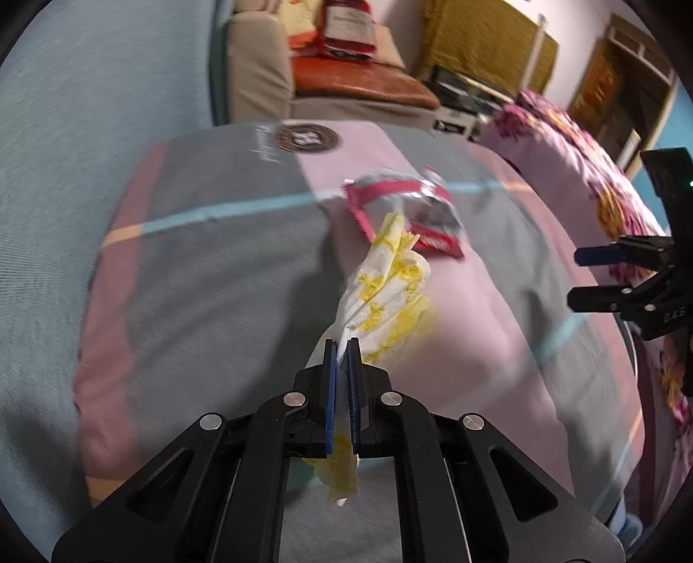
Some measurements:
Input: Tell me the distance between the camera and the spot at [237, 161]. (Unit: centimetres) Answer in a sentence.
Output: The estimated depth of the spot at [237, 161] from the camera is 24.5cm.
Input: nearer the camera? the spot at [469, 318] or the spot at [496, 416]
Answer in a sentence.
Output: When the spot at [469, 318] and the spot at [496, 416] are compared by distance to the camera, the closer is the spot at [496, 416].
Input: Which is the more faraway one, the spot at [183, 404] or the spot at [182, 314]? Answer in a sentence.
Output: In terms of distance to the camera, between the spot at [183, 404] and the spot at [182, 314] the larger belongs to the spot at [182, 314].
